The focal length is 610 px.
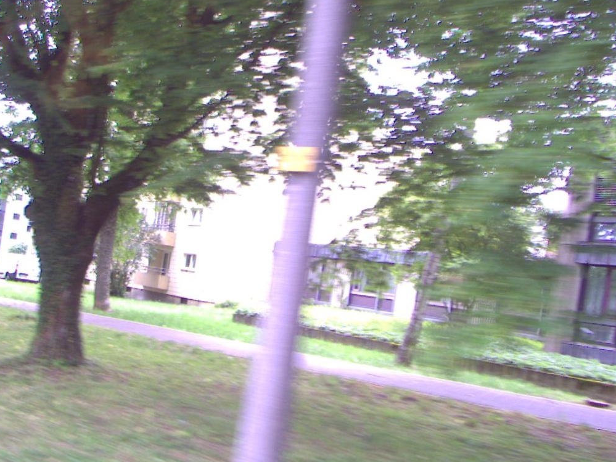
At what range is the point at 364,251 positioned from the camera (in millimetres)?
10422

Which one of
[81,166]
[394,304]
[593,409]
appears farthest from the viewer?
[394,304]

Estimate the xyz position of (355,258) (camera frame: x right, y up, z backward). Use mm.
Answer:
(816, -481, -10617)

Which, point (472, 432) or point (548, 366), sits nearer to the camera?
point (472, 432)

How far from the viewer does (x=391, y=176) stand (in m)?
8.86

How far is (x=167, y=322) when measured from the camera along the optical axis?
20.8m

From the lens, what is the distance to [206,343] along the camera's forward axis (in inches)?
600

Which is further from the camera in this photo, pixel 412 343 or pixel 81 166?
pixel 412 343

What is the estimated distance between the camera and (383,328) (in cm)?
2197

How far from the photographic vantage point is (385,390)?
35.6 ft

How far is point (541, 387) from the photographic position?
14.9 m

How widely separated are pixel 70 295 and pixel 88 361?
2155 millimetres

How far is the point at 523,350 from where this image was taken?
144 inches

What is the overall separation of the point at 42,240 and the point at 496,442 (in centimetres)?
676

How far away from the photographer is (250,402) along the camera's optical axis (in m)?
8.87

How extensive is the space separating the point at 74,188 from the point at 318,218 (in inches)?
236

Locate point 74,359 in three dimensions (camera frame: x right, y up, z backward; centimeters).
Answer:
(-334, -178, -845)

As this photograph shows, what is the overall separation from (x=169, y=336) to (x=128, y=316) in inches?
253

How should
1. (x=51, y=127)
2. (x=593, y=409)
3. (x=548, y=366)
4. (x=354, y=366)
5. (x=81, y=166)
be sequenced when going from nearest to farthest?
(x=51, y=127) → (x=81, y=166) → (x=593, y=409) → (x=354, y=366) → (x=548, y=366)

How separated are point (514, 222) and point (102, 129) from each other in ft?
19.3

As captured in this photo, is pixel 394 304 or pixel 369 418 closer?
pixel 369 418

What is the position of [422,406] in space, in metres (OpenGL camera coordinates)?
(1.87, -2.76, -9.78)

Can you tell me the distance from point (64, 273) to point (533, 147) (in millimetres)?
7029
